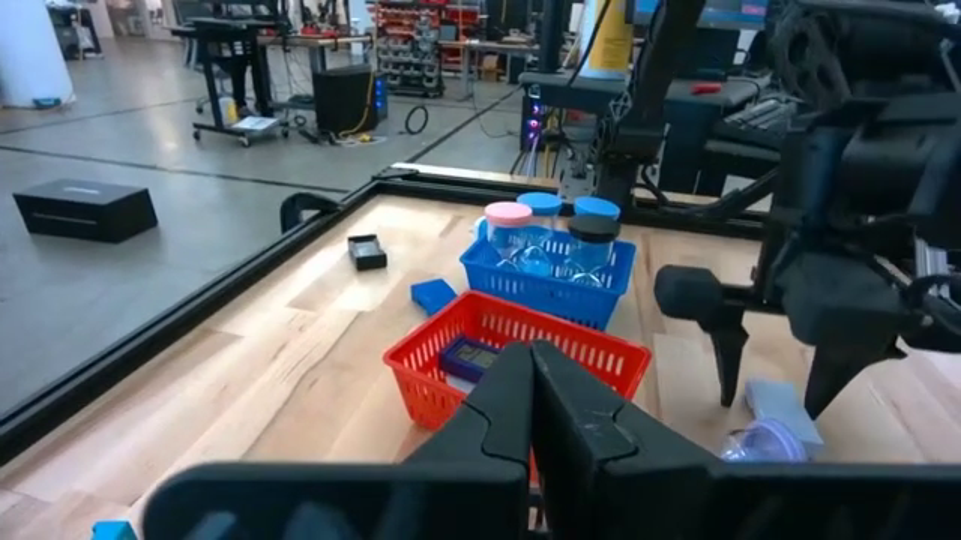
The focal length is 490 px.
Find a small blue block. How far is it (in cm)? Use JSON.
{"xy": [431, 293], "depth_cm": 48.1}
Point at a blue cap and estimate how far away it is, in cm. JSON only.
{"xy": [545, 203], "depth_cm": 46.7}
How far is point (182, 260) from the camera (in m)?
2.29
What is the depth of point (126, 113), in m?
4.81
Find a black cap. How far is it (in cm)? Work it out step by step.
Location: (595, 230)
Endpoints: (568, 228), (619, 228)
Size in the image = 619 − 568 = 51 px
Actual size ≈ 4.4 cm
Distance = focal length × actual size / size in the image = 490 × 4.4 / 51 = 42.3 cm
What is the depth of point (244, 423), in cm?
33.7
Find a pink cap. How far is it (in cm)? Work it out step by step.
Location: (508, 215)
Endpoints: (485, 213), (530, 213)
Size in the image = 530 − 485 = 45 px
Actual size ≈ 4.1 cm
Distance = focal length × actual size / size in the image = 490 × 4.1 / 45 = 44.6 cm
